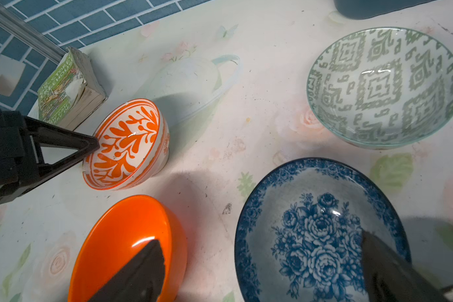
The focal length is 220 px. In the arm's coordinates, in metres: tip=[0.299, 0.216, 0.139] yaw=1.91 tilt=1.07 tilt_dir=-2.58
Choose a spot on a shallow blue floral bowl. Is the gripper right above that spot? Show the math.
Shallow blue floral bowl: pixel (314, 204)
Going straight down, the gripper lands at: (309, 258)
Error right in the picture ≈ 0.010 m
Error up in the picture ≈ 0.040 m
Picture right, in the arm's axes = (cos(yaw), sin(yaw)) = (cos(1.91), sin(1.91)) = (-0.333, 0.943)
Picture up, in the arm's axes = (-sin(yaw), cos(yaw)) = (-0.943, -0.333)
Move = error right × picture right + error up × picture up = 0.010 × (-0.333, 0.943) + 0.040 × (-0.943, -0.333) = (-0.041, -0.004) m
Target = tip + move = (0.299, 0.216) + (-0.041, -0.004) = (0.258, 0.212) m
Distance to move = √((-0.041)² + (-0.004)²) = 0.041 m
Lined up (within 0.02 m)? 0.041 ≥ 0.02, so no
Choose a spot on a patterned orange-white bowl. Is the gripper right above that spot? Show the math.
Patterned orange-white bowl: pixel (130, 157)
Going straight down, the gripper lands at: (309, 258)
Error right in the picture ≈ -0.222 m
Error up in the picture ≈ 0.108 m
Picture right, in the arm's axes = (cos(yaw), sin(yaw)) = (cos(1.91), sin(1.91)) = (-0.333, 0.943)
Picture up, in the arm's axes = (-sin(yaw), cos(yaw)) = (-0.943, -0.333)
Move = error right × picture right + error up × picture up = -0.222 × (-0.333, 0.943) + 0.108 × (-0.943, -0.333) = (-0.028, -0.245) m
Target = tip + move = (0.299, 0.216) + (-0.028, -0.245) = (0.271, -0.029) m
Distance to move = √((-0.028)² + (-0.245)²) = 0.247 m
Lined up (within 0.02 m)? 0.247 ≥ 0.02, so no
